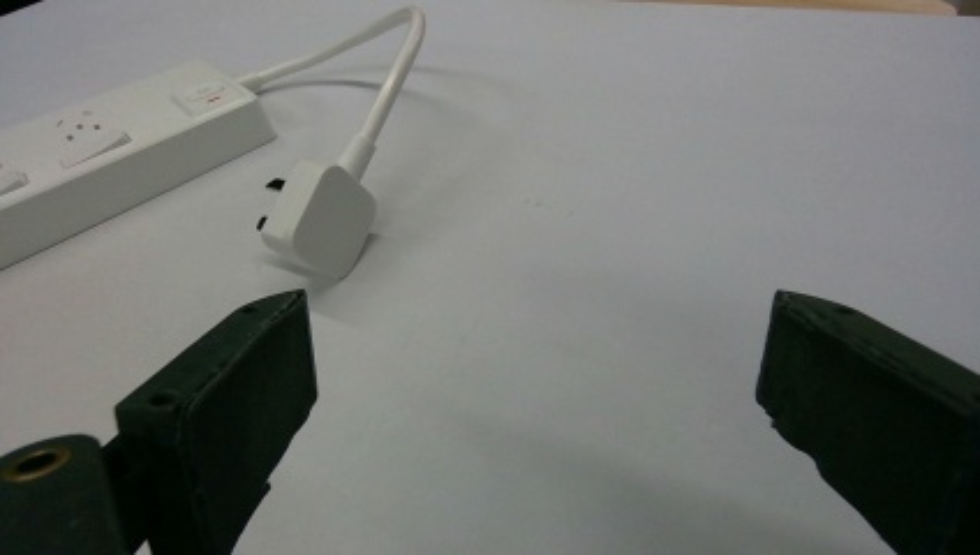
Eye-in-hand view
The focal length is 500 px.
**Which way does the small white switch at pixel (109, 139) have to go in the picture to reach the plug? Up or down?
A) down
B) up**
A

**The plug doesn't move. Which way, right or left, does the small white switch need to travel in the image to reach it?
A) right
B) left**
A

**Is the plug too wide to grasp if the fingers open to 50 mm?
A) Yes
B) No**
B

